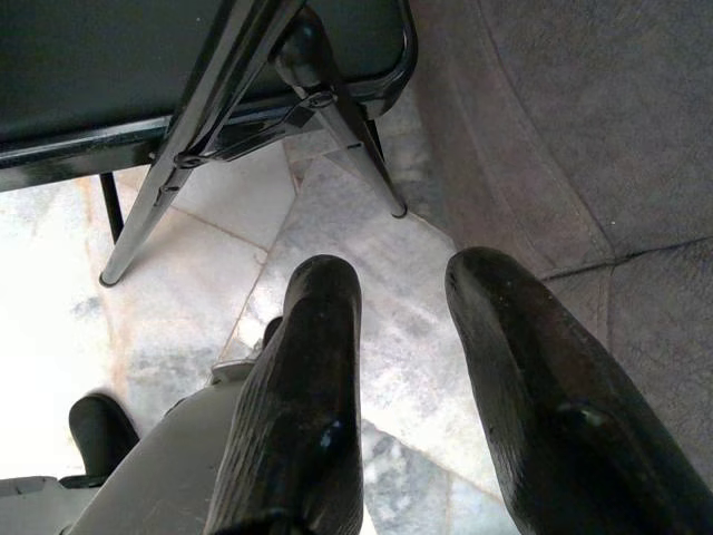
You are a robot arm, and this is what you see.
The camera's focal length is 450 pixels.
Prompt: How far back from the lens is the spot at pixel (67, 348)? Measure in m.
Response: 0.602 meters

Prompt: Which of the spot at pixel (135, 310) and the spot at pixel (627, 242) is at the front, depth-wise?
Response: The spot at pixel (627, 242)

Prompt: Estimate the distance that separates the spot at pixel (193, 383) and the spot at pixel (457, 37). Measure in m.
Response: 0.536 meters

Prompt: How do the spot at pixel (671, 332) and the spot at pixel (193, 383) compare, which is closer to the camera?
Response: The spot at pixel (671, 332)

